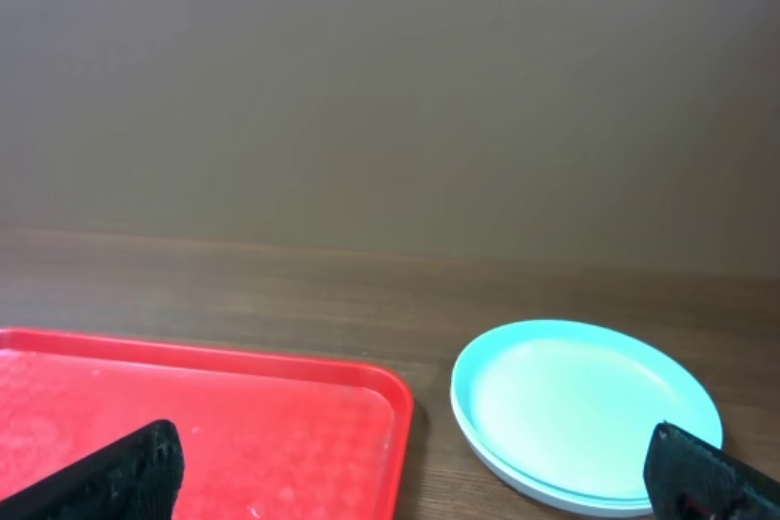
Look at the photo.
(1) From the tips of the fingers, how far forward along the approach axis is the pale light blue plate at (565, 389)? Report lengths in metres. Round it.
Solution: 0.24 metres ahead.
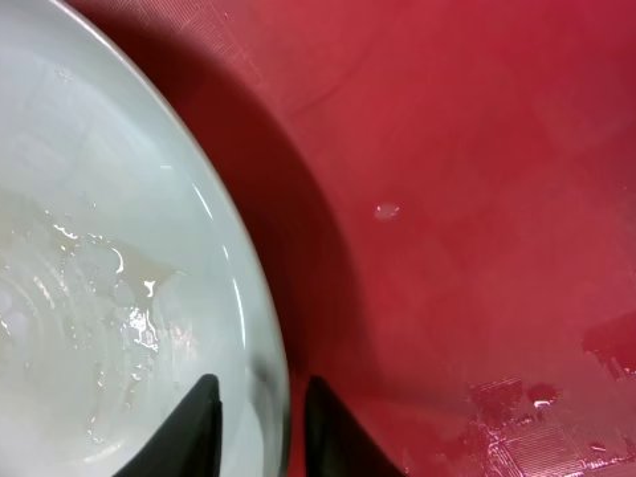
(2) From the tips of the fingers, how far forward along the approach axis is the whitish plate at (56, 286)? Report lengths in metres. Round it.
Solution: 0.02 metres ahead.
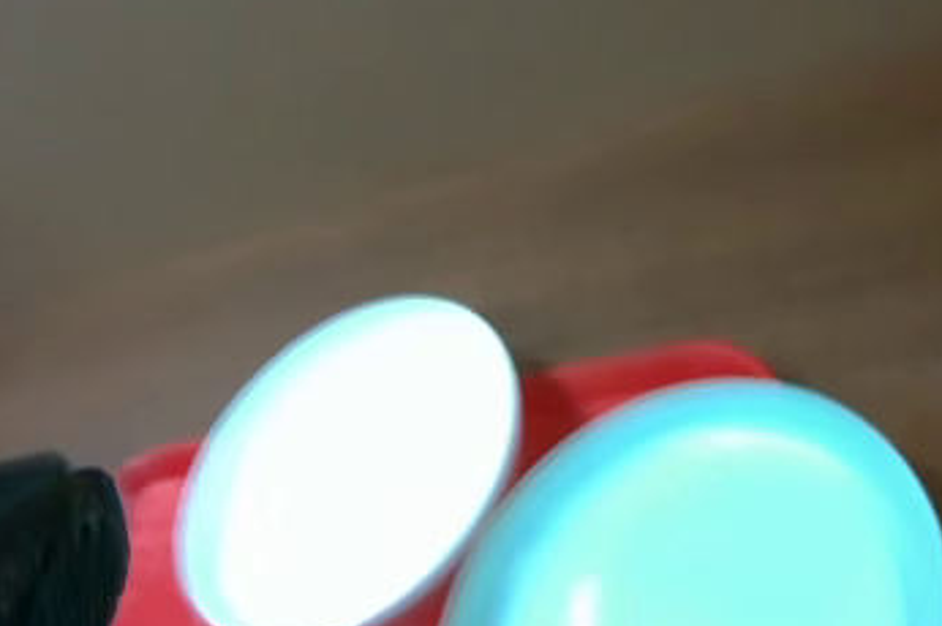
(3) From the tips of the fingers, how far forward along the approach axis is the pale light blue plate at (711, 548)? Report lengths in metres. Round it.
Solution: 0.18 metres ahead.
